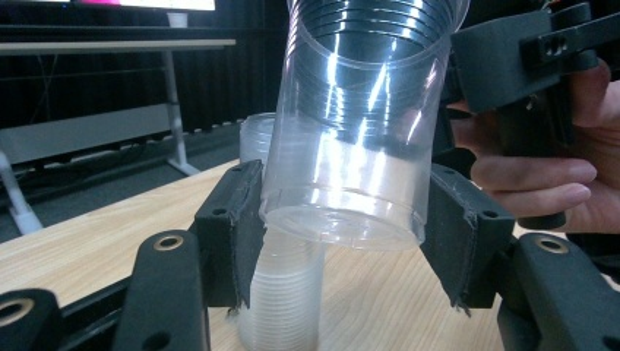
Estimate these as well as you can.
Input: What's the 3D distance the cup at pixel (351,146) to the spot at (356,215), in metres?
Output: The distance is about 0.017 m.
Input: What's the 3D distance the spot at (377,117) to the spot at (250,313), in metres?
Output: The distance is about 0.200 m.
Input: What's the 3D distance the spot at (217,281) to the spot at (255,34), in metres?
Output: The distance is about 1.430 m.
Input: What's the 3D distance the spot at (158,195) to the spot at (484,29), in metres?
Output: The distance is about 0.472 m.
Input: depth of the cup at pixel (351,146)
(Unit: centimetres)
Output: About 7.8 cm.
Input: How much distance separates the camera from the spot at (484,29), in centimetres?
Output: Roughly 9.0 cm from the viewpoint.
